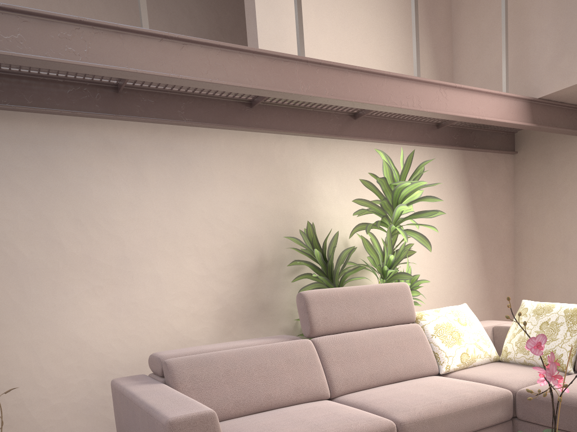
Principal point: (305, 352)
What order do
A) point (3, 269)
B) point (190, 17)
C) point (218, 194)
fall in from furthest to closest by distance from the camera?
point (190, 17)
point (218, 194)
point (3, 269)

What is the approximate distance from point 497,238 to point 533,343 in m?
3.87

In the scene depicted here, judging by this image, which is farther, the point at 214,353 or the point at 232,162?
the point at 232,162

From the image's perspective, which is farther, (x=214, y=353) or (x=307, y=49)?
(x=307, y=49)

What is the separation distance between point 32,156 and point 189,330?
52.3 inches

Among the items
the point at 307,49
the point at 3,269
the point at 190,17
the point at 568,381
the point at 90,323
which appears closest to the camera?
the point at 568,381

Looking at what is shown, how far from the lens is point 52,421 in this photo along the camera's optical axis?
119 inches

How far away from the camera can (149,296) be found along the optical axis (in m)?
3.25

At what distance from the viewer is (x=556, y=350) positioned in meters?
2.95

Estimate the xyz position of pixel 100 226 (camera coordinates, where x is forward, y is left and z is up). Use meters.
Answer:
(3.06, 1.23, 0.76)

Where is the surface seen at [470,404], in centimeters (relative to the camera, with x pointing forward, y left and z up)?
(247, -80, -25)

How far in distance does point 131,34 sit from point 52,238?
119 cm

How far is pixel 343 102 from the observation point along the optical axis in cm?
302

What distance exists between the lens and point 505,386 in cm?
272

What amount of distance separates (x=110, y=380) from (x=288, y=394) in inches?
51.1

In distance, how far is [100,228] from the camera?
10.1 ft

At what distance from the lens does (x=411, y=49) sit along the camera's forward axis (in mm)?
4254

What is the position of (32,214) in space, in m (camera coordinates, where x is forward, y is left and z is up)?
(2.87, 1.54, 0.78)

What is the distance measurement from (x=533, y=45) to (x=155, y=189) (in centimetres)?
303

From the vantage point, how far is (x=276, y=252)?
368 cm

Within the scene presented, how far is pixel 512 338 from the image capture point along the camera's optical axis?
10.6 feet

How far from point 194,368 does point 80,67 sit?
145cm

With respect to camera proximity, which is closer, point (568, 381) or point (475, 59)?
point (568, 381)
